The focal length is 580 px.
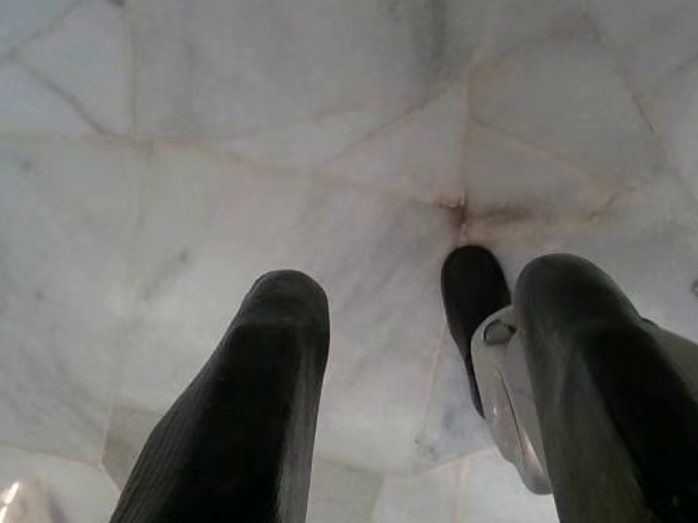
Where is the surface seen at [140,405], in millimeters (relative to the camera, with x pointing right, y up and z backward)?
(-259, -179, -726)

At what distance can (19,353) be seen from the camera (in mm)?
746

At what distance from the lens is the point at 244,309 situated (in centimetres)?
8.9

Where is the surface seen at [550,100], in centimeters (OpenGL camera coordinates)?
(21.7, 17.3, -60.6)

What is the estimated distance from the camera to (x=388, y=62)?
629 millimetres

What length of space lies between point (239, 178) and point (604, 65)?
1.380 feet

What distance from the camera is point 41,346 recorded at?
2.425ft

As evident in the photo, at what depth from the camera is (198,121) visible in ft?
2.206

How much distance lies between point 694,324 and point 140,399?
0.658 metres

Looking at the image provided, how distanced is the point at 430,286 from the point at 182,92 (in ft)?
1.187

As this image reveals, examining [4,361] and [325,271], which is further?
[4,361]

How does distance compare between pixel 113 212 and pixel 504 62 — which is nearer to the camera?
pixel 504 62

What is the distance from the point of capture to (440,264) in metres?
0.642

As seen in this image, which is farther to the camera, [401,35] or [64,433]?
[64,433]

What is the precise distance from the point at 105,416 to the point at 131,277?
0.605 ft

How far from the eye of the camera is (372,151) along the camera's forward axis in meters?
0.642

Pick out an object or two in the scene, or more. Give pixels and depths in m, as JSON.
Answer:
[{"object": "white marble floor", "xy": [210, 113], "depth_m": 0.668}]

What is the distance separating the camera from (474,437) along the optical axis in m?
0.654
